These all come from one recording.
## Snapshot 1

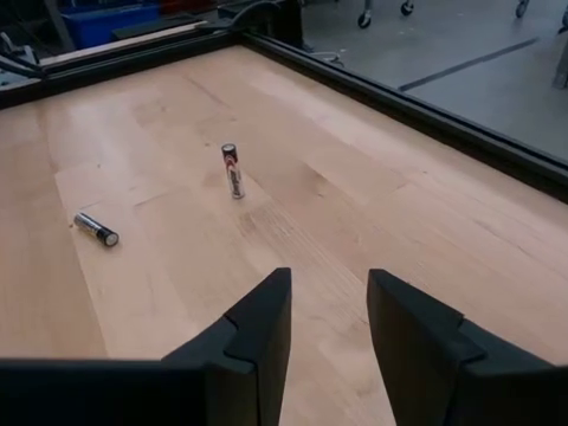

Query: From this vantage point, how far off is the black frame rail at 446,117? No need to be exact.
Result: About 33 centimetres.
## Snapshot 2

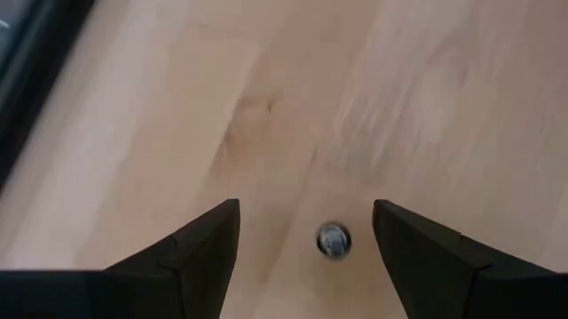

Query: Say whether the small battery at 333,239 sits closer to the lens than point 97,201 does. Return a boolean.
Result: True
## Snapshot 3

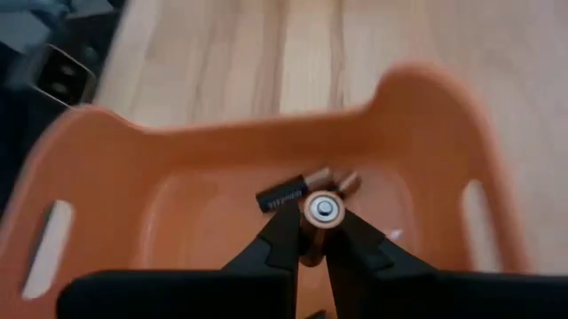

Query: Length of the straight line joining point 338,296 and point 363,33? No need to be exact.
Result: About 20 centimetres.
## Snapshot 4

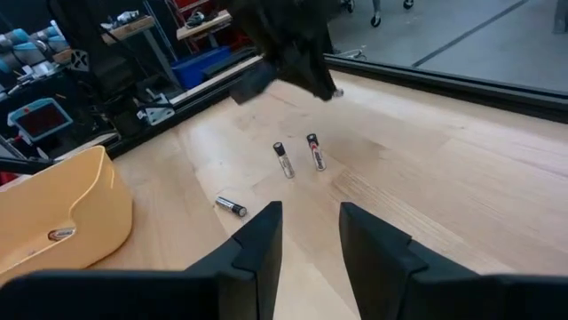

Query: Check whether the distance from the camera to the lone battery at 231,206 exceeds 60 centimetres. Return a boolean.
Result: False
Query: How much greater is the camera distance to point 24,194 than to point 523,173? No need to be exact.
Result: About 12 centimetres.
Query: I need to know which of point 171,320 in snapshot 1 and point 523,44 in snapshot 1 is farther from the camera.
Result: Point 523,44 in snapshot 1.
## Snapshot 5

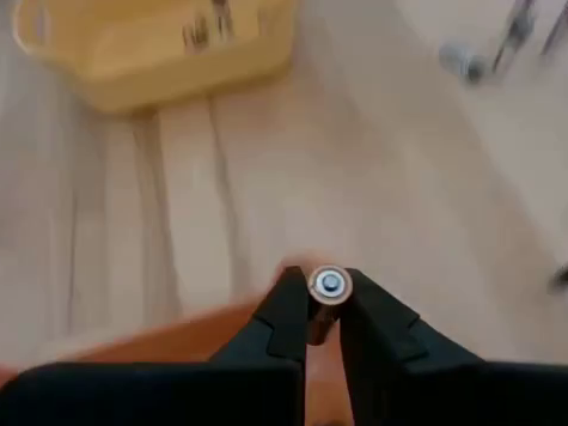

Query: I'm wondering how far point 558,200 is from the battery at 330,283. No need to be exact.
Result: About 23 centimetres.
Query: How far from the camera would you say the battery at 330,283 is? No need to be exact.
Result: About 9 centimetres.
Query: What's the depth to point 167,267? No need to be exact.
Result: About 26 centimetres.
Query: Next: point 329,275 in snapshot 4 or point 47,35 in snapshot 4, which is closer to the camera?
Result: Point 329,275 in snapshot 4.
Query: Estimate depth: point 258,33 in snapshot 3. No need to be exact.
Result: About 25 centimetres.
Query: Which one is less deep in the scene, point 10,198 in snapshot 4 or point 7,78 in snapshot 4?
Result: Point 10,198 in snapshot 4.
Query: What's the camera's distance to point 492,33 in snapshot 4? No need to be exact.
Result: About 221 centimetres.
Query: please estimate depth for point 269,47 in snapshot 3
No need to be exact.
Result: About 24 centimetres.
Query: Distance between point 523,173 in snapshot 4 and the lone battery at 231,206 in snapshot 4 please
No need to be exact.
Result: About 26 centimetres.
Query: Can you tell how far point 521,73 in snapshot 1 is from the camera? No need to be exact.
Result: About 235 centimetres.
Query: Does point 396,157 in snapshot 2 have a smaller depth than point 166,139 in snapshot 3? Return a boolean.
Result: True
